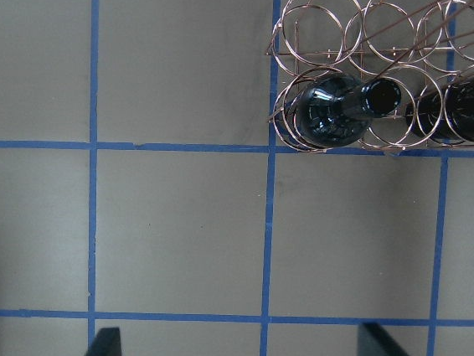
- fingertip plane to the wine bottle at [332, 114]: 20 centimeters
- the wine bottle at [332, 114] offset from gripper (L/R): 10 centimeters to the right
